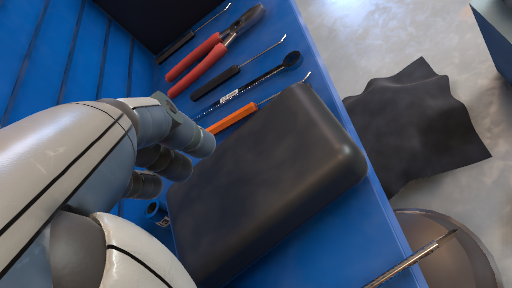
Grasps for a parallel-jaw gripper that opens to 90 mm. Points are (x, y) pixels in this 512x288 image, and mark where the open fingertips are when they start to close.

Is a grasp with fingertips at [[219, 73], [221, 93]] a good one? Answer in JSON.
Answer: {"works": true}

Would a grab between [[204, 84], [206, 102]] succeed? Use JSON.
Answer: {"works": true}

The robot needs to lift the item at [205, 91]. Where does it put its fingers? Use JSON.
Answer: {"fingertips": [[234, 62], [235, 84]]}

